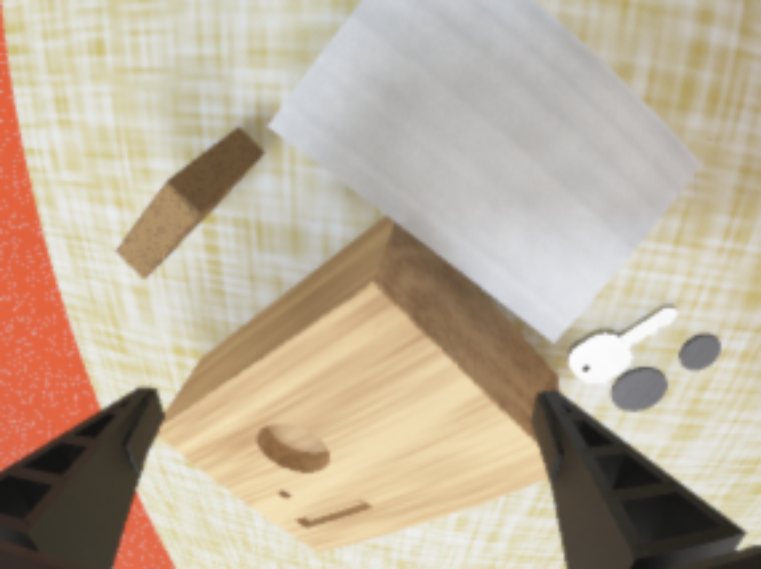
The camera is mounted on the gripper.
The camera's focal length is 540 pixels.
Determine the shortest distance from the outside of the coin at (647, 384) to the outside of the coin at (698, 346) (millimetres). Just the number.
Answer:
9
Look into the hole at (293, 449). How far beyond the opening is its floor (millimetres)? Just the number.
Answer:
11
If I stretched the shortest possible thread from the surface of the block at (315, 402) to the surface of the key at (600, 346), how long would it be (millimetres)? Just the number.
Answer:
8
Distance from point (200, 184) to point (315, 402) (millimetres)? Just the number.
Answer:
79
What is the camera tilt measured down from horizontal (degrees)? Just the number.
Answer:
55
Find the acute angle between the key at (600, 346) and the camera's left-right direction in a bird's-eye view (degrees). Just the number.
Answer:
46
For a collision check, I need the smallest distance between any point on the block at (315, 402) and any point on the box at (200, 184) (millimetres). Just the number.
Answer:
44
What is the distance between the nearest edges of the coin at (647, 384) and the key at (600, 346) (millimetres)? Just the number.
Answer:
4
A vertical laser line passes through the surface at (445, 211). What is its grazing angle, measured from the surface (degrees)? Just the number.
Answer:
74
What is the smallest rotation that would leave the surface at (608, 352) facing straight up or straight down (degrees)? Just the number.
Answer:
1
